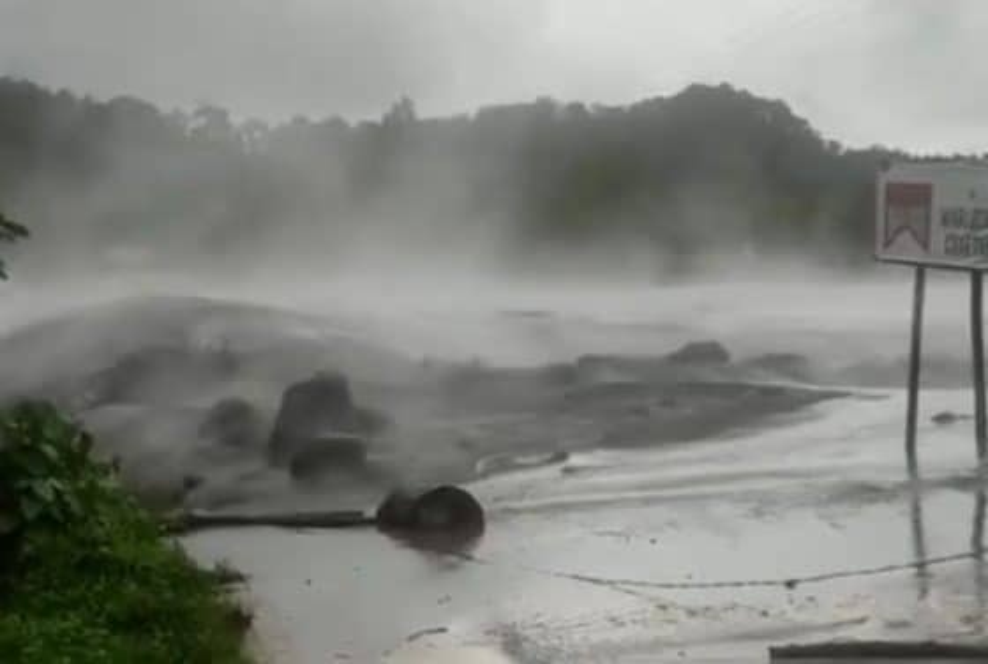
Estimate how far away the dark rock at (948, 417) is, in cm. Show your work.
Edge pixels: (930, 419), (971, 416)
Actual size ≈ 41.9 cm
Size in the image = √((971 − 930)² + (419 − 416)²) = 41 px
Focal length ≈ 1690 px
Depth = focal length × actual size ÷ size in the image = 1690 × 41.9 ÷ 41 = 1727.1 cm
